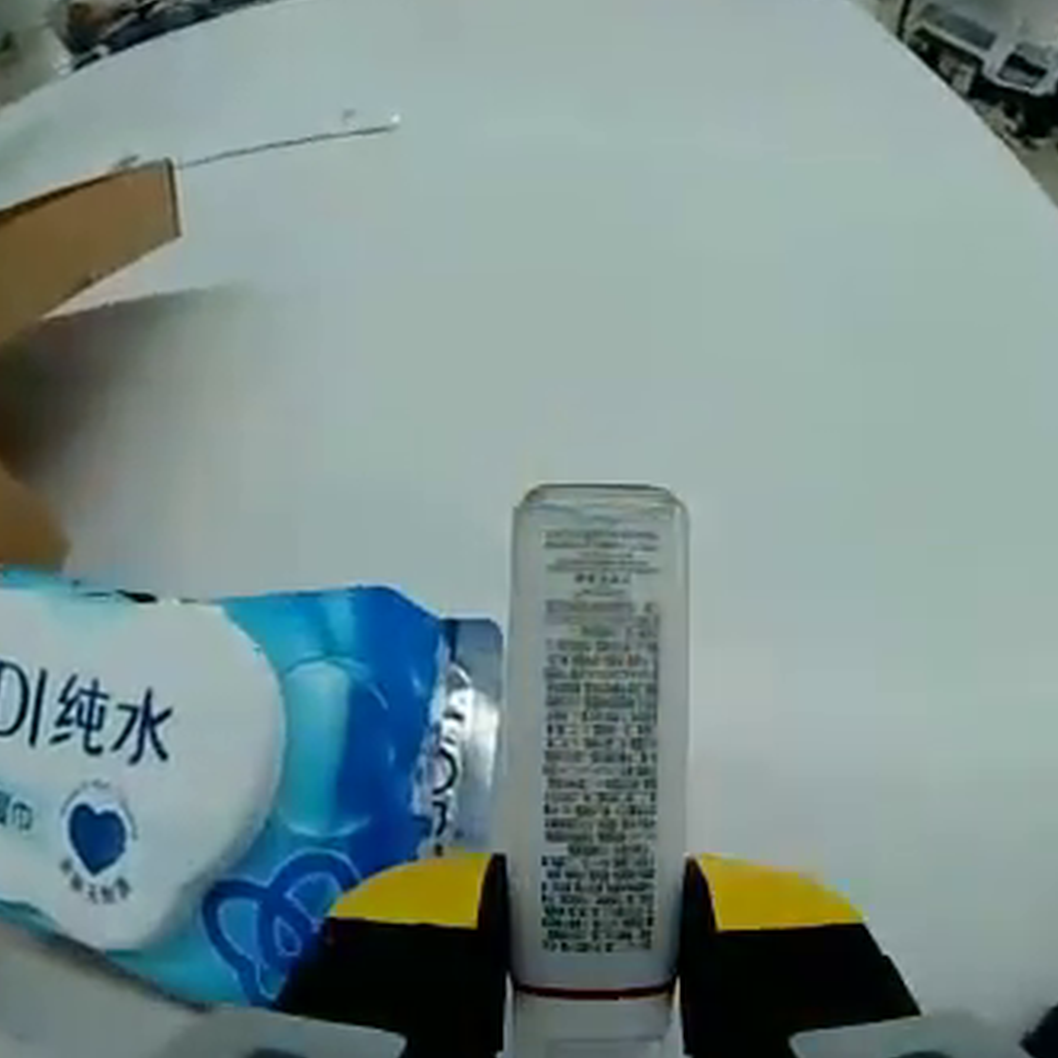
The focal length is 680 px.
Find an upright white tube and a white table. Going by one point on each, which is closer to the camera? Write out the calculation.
Upright white tube: pixel (594, 722), depth ≈ 9.7 cm
White table: pixel (774, 322), depth ≈ 26.0 cm
Depths: 9.7 < 26.0
Answer: upright white tube
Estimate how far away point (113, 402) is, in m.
0.251
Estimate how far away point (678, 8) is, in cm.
51.9
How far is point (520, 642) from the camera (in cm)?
9.9
